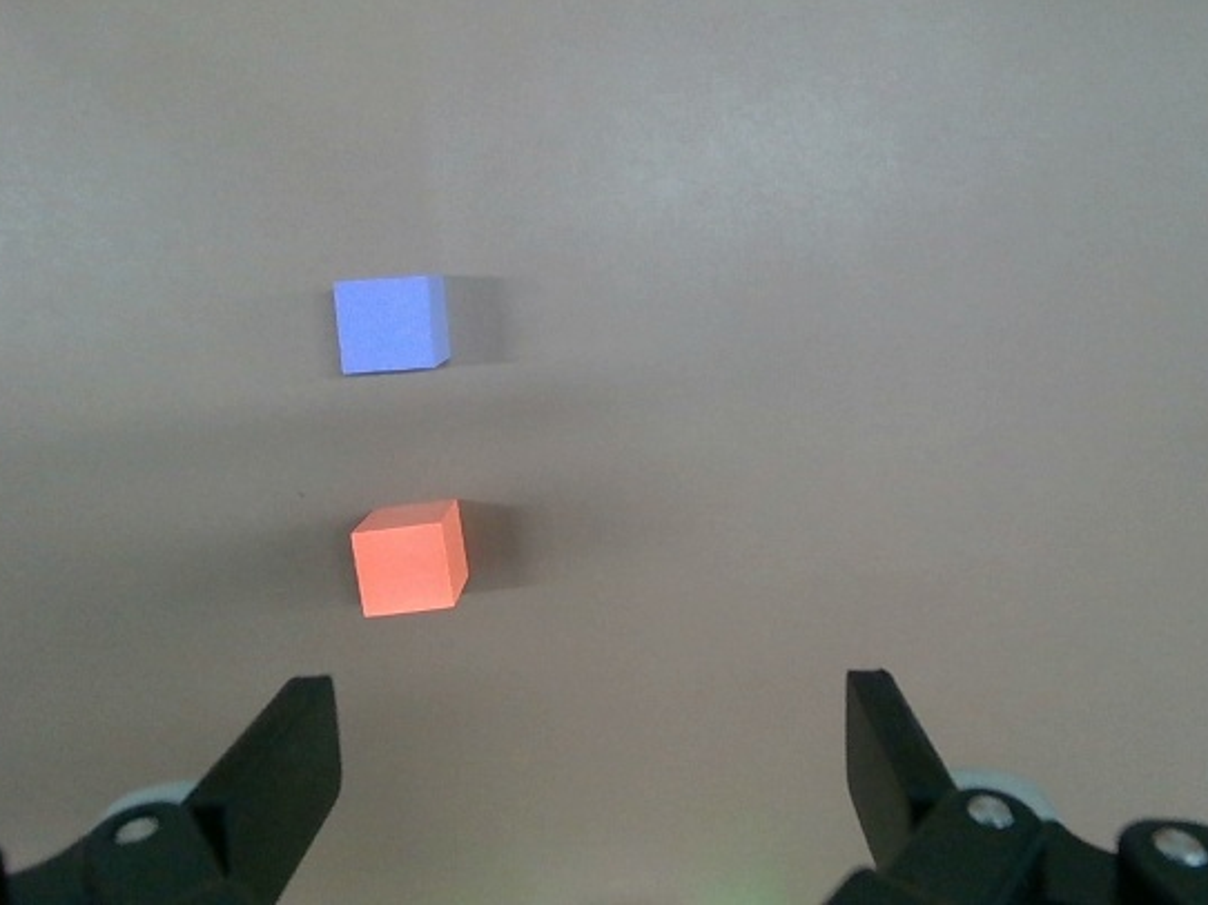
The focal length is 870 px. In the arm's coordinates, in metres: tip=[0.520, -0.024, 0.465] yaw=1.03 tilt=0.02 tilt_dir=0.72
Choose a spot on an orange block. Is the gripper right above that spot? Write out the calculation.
Orange block: at (411, 558)
Spot straight below the gripper: (616, 376)
Offset right in the picture ≈ -0.140 m
Offset up in the picture ≈ -0.112 m
Picture right, in the arm's axes = (cos(yaw), sin(yaw)) = (cos(1.03), sin(1.03)) = (0.515, 0.857)
Picture up, in the arm's axes = (-sin(yaw), cos(yaw)) = (-0.857, 0.515)
Move = offset right × picture right + offset up × picture up = -0.140 × (0.515, 0.857) + (-0.112) × (-0.857, 0.515) = (0.024, -0.178) m
Goal = tip + move = (0.520, -0.024) + (0.024, -0.178) = (0.544, -0.202) m
Length of the move = √(0.024² + (-0.178)²) = 0.180 m
Lined up (within 0.02 m)? 0.180 ≥ 0.02, so no
